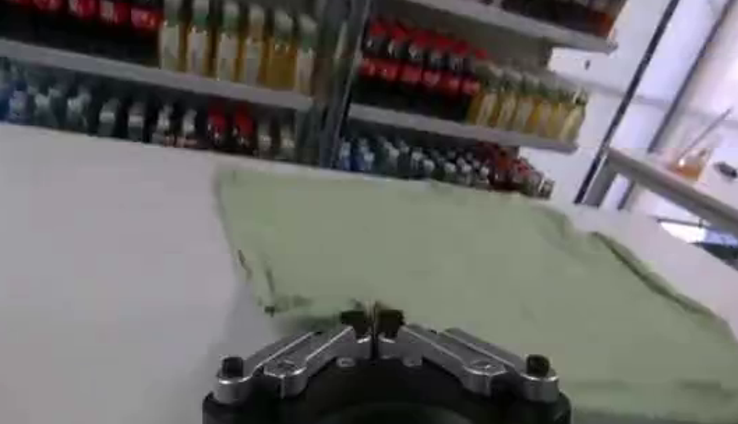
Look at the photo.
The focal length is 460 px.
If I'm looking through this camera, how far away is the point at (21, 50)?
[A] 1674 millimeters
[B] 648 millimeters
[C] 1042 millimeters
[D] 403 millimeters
[C] 1042 millimeters
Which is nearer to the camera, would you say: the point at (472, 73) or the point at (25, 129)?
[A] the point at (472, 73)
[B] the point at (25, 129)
[B] the point at (25, 129)
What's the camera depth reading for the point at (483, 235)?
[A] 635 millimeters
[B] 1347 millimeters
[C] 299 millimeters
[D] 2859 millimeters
[A] 635 millimeters
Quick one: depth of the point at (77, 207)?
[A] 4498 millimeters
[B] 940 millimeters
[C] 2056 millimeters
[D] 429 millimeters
[D] 429 millimeters
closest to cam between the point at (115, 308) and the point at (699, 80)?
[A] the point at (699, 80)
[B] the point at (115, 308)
[B] the point at (115, 308)
